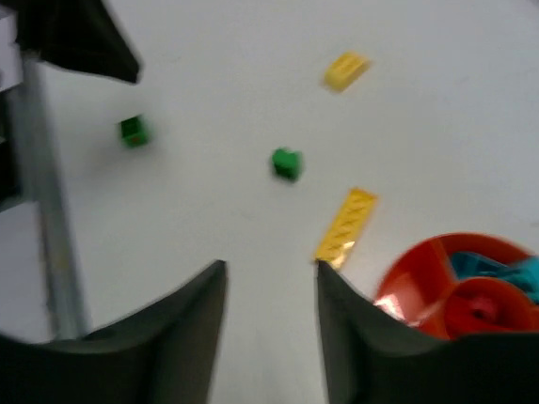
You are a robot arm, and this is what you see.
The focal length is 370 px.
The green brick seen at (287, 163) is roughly 1.4 in across.
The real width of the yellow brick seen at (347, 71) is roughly 1.5 in.
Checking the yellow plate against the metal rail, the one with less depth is the yellow plate.
